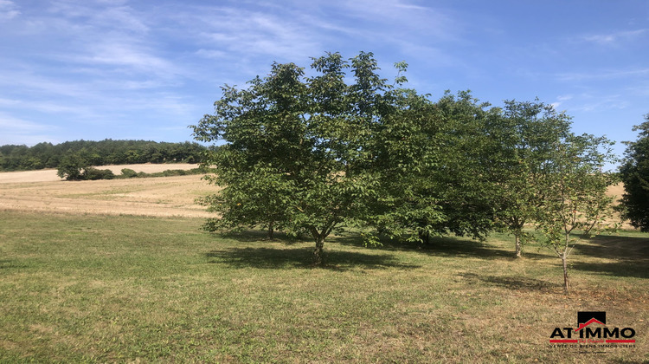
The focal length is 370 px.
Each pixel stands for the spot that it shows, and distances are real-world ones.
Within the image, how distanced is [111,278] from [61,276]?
191cm

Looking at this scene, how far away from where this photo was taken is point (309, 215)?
50.2 ft

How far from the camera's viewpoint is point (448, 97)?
36.6 m

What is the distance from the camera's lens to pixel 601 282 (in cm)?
1482

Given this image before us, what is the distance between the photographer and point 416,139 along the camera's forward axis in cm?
1625

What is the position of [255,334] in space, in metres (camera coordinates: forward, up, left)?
(8.00, -3.27, 1.47)

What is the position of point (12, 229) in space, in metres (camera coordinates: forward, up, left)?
(26.42, -3.34, 22.08)

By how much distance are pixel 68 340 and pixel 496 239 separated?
124 ft

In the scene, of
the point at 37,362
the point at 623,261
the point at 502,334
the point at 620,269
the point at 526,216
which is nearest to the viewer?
the point at 37,362

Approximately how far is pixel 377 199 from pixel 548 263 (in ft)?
41.6

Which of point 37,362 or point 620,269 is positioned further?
point 620,269

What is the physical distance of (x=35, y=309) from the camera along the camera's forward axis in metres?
9.43

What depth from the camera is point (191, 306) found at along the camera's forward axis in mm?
10156

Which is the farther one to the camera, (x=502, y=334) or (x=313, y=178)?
(x=313, y=178)

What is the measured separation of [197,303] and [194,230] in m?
24.5

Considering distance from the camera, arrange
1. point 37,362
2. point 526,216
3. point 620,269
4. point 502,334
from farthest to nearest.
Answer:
point 620,269 > point 526,216 > point 502,334 > point 37,362

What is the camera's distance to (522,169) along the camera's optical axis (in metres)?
16.7

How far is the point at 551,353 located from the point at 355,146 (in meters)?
9.98

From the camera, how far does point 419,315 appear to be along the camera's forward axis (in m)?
9.52

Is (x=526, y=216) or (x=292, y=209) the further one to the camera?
(x=292, y=209)

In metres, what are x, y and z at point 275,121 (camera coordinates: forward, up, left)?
(15.74, 2.54, 2.06)

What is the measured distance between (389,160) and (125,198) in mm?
61713

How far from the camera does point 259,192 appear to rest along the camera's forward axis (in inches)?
582
